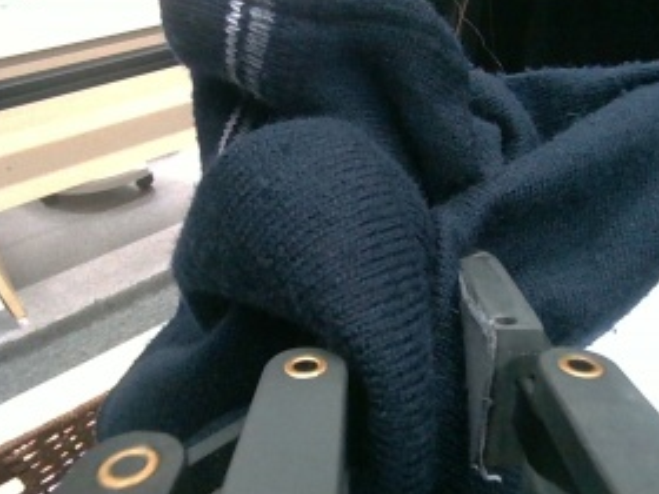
Question: Could you estimate how far the spot at pixel 29,354 is from the camera (m)?
Answer: 1.37 m.

Question: If I drew a straight line from the spot at pixel 497,3 to the spot at pixel 38,306, how long would it be (m)?
Answer: 1.54 m.

Question: I wonder if the spot at pixel 528,41 is further away from the camera than the spot at pixel 50,41. Answer yes or no.
Answer: Yes.

Question: Would you say the spot at pixel 497,3 sits under 3.2 m away from the camera? Answer yes or no.
Answer: Yes.

Question: Give me the depth of the spot at pixel 556,52. I need it in m.
Answer: 1.35 m.

Question: If I drew a straight line from the spot at pixel 29,354 to the spot at pixel 50,41, how long would it be (m)?
Answer: 0.79 m.

Question: What is the true 3D distance from the spot at pixel 528,41 to the spot at pixel 60,222 (m)?
Answer: 1.64 m.

